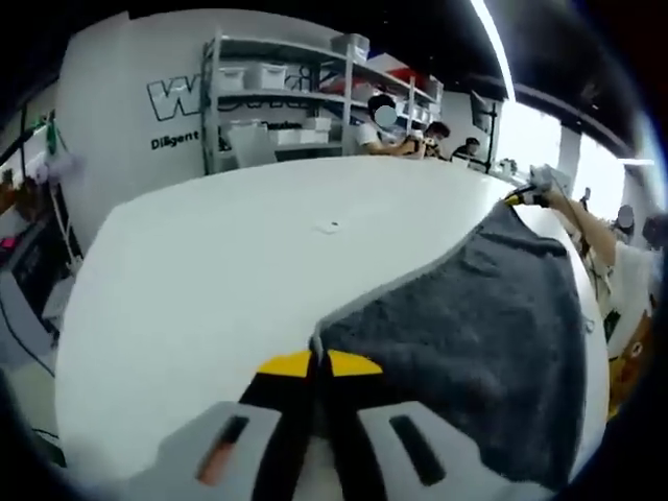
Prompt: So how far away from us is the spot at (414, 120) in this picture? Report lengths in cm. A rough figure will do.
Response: About 319 centimetres

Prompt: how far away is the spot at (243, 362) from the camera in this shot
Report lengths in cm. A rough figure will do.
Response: About 16 centimetres

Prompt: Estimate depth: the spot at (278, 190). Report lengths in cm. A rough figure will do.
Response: About 55 centimetres

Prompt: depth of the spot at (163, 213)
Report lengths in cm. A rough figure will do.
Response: About 43 centimetres

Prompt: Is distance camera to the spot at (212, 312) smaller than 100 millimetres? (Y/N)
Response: N

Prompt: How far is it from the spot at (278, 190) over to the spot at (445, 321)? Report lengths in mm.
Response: About 494 millimetres

